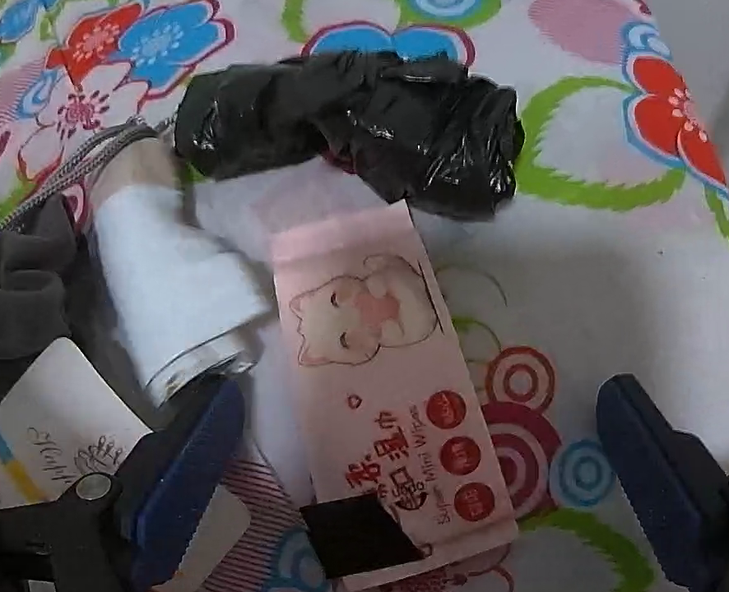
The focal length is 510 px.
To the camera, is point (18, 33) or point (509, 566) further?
point (18, 33)

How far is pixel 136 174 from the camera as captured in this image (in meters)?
0.139

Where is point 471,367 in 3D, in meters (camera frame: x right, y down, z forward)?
(0.026, 0.018, 0.121)

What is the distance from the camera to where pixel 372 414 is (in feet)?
0.367

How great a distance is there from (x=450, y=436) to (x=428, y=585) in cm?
3.5

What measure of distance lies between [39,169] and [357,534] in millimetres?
180

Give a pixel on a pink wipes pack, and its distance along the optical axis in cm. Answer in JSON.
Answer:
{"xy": [382, 341], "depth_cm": 11.9}

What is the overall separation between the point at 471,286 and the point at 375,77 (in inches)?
2.45

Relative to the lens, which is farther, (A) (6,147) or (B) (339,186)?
(A) (6,147)

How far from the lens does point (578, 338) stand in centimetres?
12.2

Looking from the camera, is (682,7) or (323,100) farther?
(682,7)

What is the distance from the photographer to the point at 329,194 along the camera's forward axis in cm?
15.0

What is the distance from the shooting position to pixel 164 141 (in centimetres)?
16.5

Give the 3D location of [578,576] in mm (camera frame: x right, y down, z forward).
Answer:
(46, 65, 95)

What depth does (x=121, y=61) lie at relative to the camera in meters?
0.201

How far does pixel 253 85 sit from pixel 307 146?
25 mm

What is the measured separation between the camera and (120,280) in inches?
4.76

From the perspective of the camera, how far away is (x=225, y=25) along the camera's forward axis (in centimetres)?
20.3
